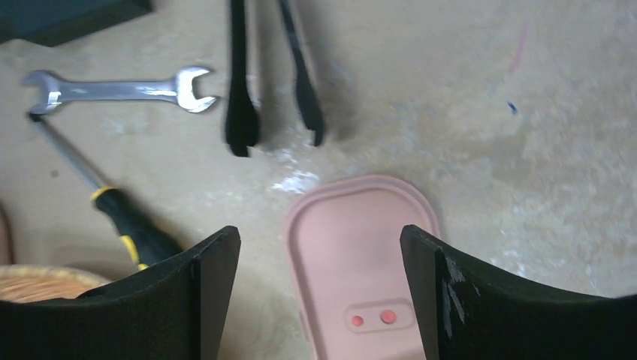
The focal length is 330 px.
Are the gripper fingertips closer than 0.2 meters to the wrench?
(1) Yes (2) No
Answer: (1)
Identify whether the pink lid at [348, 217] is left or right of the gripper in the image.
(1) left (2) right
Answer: (2)
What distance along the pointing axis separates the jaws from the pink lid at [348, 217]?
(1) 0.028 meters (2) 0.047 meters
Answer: (2)
